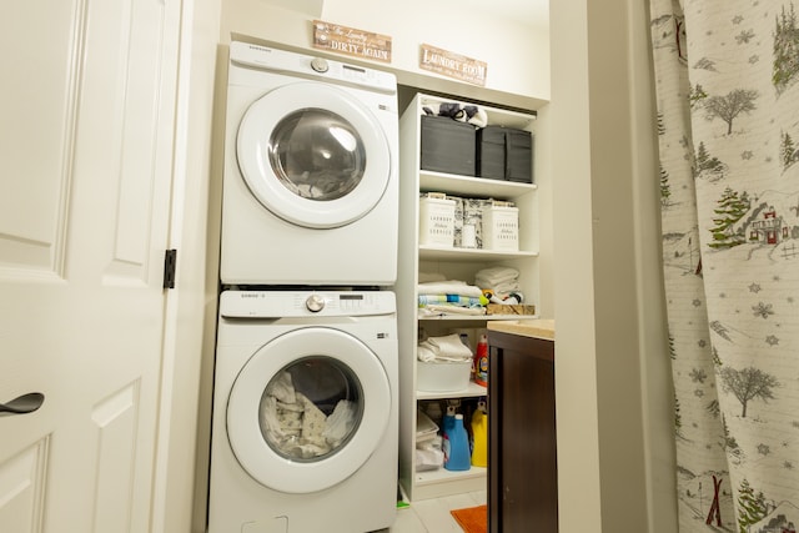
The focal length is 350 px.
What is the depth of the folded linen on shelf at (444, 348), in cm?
164.2
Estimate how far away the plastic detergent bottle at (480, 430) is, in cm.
169.7
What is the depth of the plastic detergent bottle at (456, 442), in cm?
161.0
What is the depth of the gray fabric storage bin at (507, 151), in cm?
182.3
